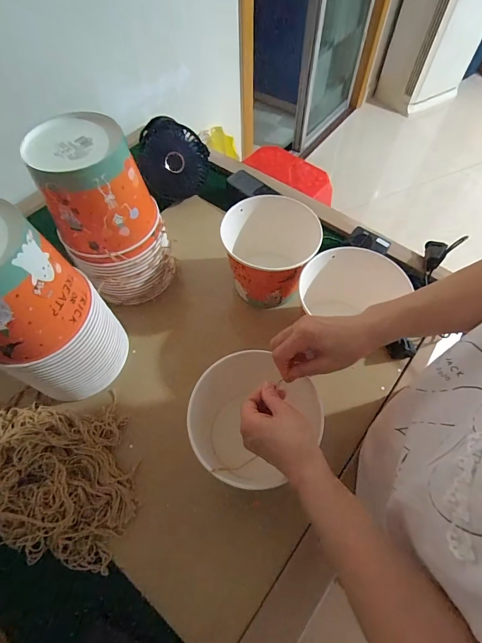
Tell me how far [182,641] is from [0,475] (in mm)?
318

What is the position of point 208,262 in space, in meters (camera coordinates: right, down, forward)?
(-0.068, -0.121, 0.684)

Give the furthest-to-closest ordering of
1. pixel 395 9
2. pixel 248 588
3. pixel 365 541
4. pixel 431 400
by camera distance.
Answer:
pixel 395 9
pixel 248 588
pixel 431 400
pixel 365 541

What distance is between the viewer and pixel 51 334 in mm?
400

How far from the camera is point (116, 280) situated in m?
0.570

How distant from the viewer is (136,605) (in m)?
0.401

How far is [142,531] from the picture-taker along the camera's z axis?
440mm

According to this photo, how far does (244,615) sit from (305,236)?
60.4 centimetres

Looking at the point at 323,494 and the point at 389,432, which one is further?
the point at 389,432

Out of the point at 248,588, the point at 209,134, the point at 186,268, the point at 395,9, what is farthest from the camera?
the point at 395,9

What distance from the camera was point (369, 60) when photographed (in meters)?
2.175

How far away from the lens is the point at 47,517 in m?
0.418

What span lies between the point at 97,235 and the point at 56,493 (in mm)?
364

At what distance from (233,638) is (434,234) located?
260.0 cm

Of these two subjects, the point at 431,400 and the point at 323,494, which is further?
the point at 431,400

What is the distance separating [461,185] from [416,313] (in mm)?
2364

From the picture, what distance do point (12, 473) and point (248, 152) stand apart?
2303mm

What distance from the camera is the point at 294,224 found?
2.052 ft

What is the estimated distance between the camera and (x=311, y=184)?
1.030 m

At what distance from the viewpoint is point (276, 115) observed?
223.3 cm

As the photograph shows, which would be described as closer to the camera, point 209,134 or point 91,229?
point 91,229

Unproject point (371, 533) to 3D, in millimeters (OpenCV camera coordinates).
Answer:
(115, 187, 280)

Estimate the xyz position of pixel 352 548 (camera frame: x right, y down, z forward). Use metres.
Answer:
(0.094, 0.192, 0.268)
